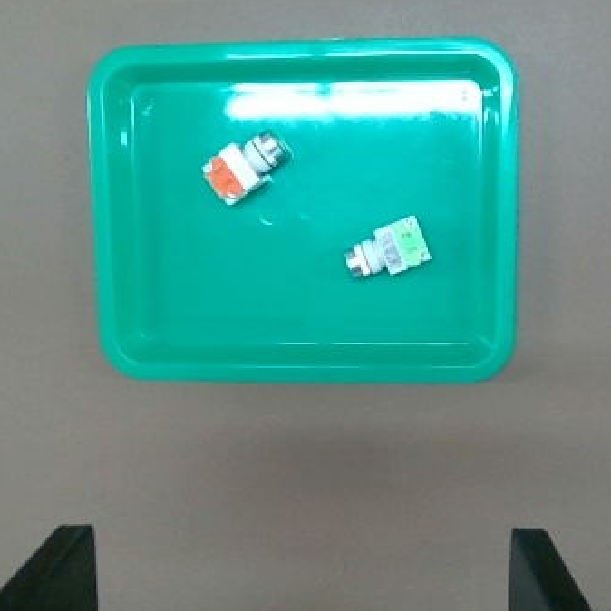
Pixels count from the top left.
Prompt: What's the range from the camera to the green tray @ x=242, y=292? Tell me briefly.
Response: 586mm, roughly.

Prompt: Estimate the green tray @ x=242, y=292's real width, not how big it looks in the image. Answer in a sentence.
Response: I'd say 331mm.

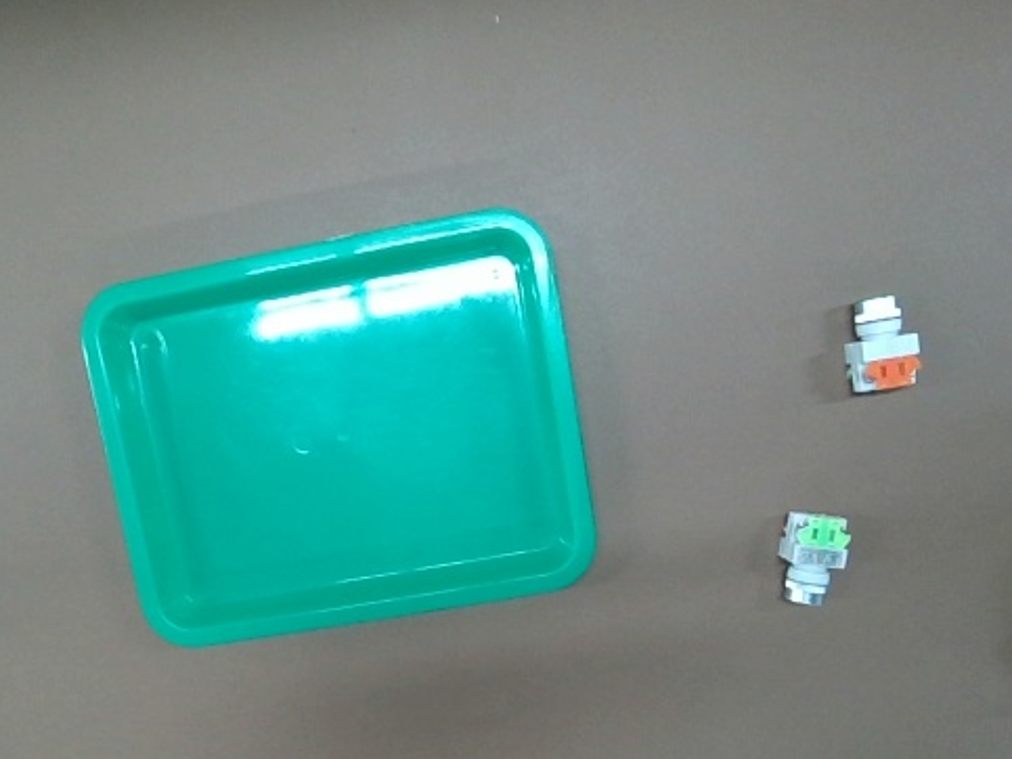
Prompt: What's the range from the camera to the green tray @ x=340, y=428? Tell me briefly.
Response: 594mm, roughly.

